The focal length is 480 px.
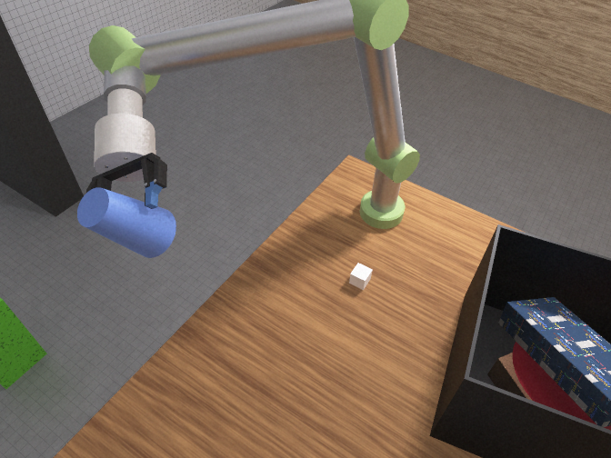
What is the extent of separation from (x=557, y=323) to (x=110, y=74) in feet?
2.60

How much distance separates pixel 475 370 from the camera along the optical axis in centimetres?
86.5

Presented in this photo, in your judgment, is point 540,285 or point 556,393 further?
point 540,285

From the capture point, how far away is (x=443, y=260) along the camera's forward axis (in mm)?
1036

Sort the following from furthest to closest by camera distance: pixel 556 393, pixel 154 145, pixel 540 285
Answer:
pixel 540 285, pixel 556 393, pixel 154 145

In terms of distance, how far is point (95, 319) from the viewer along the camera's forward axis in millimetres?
1899

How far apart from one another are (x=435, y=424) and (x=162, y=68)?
2.289ft

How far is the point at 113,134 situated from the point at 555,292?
777mm

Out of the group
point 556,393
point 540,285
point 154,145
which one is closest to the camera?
point 154,145

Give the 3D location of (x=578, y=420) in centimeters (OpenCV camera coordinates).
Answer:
(34.1, 23.9, 59.1)

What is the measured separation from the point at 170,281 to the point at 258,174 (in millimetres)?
744

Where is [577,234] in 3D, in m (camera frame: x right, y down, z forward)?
(1.279, 0.028, 2.224)

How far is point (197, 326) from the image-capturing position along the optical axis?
0.92 m

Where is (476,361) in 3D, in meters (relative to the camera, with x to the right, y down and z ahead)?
(0.315, 0.243, 0.877)

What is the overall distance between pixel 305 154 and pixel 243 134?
381 millimetres

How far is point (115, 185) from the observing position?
239.7 centimetres

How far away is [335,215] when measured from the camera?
44.09 inches

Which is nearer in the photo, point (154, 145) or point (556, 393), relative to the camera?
point (154, 145)

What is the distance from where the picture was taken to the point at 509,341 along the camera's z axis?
2.968 ft

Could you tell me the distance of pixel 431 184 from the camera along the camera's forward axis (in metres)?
2.44

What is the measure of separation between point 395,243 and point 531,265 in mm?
306

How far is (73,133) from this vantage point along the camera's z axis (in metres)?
2.67
